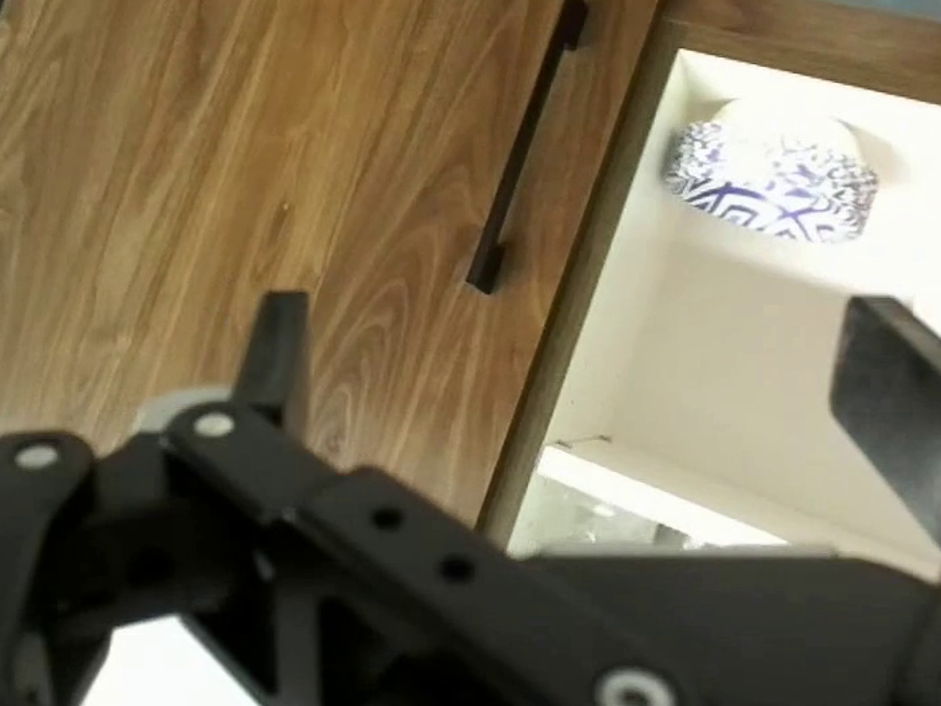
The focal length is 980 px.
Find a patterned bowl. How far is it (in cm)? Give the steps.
Position in the image: (771, 177)
Edges: (754, 231), (792, 107)
Size in the image = sqrt((792 - 754)^2 + (231 - 107)^2) = 130 px
Real size ≈ 9.0 cm
Depth = focal length * real size / size in the image = 980 * 9.0 / 130 = 67.8 cm
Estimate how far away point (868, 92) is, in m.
0.621
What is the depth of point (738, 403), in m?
0.727
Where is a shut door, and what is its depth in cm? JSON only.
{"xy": [273, 96], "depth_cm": 79.5}
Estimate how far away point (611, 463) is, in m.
0.708
